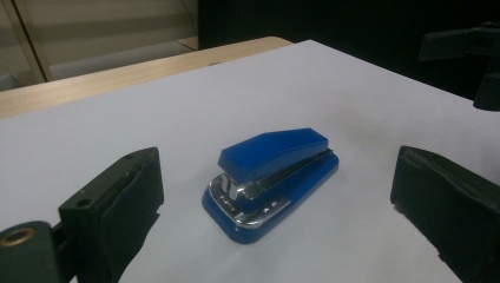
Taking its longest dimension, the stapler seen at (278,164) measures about 114 mm.
